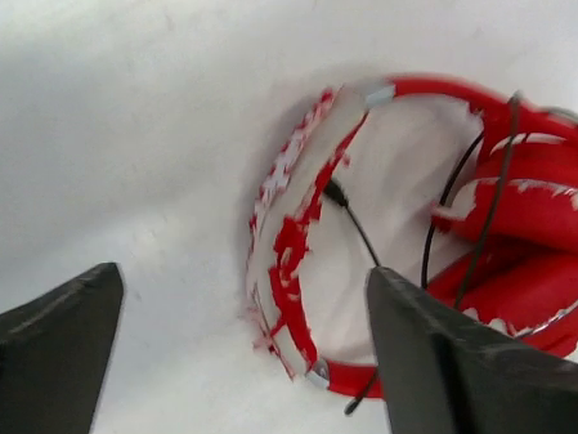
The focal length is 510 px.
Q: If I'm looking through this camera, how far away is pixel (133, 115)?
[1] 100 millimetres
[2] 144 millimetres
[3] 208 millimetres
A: 3
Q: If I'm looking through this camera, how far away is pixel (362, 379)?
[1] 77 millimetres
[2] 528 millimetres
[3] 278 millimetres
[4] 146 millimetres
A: 3
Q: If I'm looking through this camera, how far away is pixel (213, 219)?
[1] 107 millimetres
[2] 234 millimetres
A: 2
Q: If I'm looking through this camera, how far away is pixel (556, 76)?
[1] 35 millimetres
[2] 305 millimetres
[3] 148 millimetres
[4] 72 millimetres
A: 2
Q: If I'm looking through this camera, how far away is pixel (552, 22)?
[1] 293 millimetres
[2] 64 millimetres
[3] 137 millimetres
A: 1
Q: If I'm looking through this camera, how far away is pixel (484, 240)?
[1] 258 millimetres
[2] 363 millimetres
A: 1
